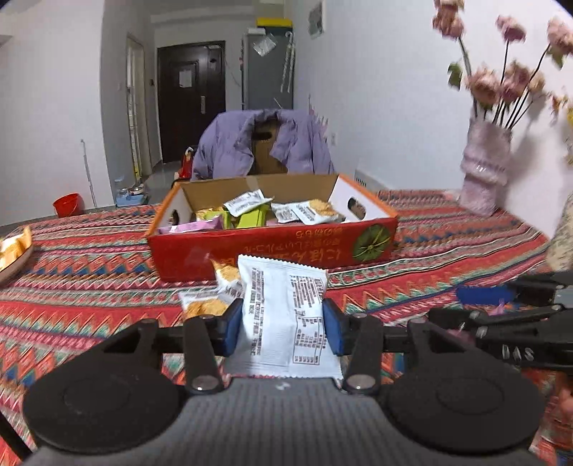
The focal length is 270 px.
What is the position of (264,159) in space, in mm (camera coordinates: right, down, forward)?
(-89, -354, 1164)

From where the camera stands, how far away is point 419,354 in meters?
0.069

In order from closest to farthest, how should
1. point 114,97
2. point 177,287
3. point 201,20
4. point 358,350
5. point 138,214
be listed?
point 358,350
point 177,287
point 138,214
point 114,97
point 201,20

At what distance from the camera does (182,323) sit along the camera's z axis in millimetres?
263

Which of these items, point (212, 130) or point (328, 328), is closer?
point (328, 328)

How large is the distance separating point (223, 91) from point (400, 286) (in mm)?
4590

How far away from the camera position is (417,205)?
1.889ft

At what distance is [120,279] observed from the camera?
1.054 feet

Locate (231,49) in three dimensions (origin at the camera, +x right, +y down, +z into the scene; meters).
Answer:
(-0.892, -3.162, 3.593)

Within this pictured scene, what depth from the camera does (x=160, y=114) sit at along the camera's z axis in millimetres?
3864

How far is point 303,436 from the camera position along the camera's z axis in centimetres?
4.2

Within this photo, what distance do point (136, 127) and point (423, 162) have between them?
11.687 feet

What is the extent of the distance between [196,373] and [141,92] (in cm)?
424.5

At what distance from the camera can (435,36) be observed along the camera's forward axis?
66.0 centimetres

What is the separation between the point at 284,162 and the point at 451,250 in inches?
34.29

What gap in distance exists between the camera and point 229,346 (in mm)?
101

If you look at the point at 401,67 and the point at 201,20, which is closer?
the point at 401,67

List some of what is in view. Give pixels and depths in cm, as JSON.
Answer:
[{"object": "white snack packet", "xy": [286, 315], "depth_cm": 12.6}]
